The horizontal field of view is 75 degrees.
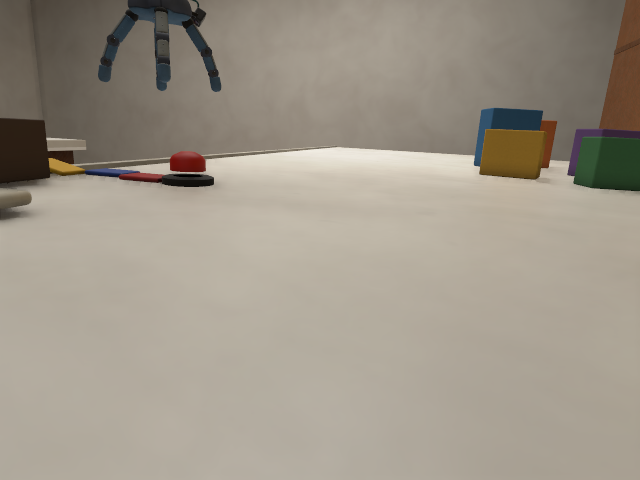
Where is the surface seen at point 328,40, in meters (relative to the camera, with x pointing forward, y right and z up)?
(4.034, 0.082, 1.934)

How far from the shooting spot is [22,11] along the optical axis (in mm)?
4597

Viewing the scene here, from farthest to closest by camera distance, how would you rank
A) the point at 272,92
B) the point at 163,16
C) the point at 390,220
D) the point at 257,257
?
the point at 272,92
the point at 163,16
the point at 390,220
the point at 257,257

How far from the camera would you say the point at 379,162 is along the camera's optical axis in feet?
4.673

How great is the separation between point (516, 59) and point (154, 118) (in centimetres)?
372.8

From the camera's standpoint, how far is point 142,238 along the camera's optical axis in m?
0.318

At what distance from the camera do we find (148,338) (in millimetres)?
170

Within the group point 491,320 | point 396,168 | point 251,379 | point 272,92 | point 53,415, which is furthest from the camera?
point 272,92

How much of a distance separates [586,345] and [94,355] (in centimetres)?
20.4

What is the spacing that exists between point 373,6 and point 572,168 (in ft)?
10.735

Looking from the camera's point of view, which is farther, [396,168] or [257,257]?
[396,168]

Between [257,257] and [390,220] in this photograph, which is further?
[390,220]

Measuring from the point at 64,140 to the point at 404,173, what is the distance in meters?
2.709

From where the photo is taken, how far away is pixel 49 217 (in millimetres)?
369

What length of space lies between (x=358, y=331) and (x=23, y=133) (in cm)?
56.1

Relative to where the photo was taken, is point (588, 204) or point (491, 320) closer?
point (491, 320)

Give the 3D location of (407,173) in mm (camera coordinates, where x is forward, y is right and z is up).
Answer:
(1039, 218, 166)

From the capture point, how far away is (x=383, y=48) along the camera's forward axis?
3936 millimetres

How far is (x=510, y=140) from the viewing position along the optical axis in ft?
3.496

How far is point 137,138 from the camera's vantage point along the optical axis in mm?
4753

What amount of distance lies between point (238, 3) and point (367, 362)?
473.3 centimetres

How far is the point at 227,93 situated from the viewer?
438.8cm

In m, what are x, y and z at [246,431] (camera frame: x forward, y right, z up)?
(0.120, -0.021, -0.055)
